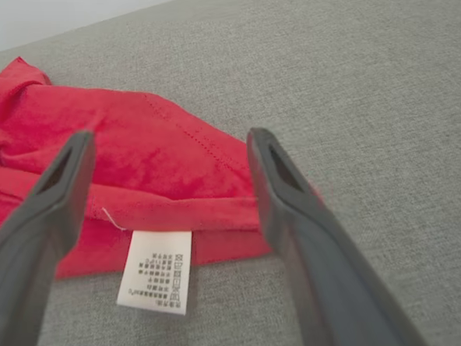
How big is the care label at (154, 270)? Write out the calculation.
Actual span ≈ 3.2 cm
Edges: (151, 309), (159, 232)
Apparent span = √((159 − 151)² + (309 − 232)²) = 77 px
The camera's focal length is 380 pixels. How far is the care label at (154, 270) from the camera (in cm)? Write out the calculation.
Distance = focal length × actual span ÷ apparent span = 380 × 3.2 ÷ 77 = 15.8 cm
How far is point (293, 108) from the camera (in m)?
0.226
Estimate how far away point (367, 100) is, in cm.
21.8
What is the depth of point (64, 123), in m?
0.224
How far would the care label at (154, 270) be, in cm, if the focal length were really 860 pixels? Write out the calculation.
Distance = focal length × actual span ÷ apparent span = 860 × 3.2 ÷ 77 = 35.7 cm
